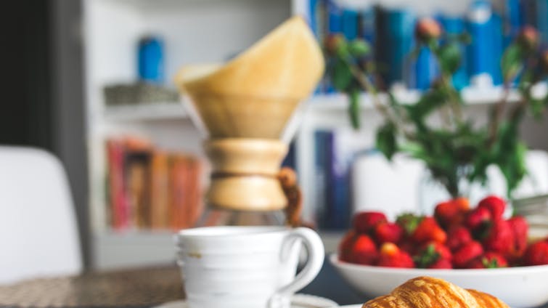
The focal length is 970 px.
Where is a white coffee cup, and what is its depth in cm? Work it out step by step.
Location: (244, 272)
Opposite edges: (183, 284), (324, 256)
Apparent span = √((324 - 183)² + (284 - 256)²) = 144 px
Real span ≈ 10.6 cm
Depth = focal length · real span / apparent span = 970 · 10.6 / 144 = 71.4 cm
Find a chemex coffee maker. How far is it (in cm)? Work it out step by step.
Location: (253, 124)
Opposite edges: (234, 223), (276, 27)
Apparent span = √((276 - 234)² + (223 - 27)²) = 200 px
Real span ≈ 19.2 cm
Depth = focal length · real span / apparent span = 970 · 19.2 / 200 = 93.1 cm
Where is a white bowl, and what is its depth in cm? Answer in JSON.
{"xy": [473, 279], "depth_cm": 75.9}
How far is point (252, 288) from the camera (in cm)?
71.9
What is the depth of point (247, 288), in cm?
71.7
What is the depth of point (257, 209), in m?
0.918
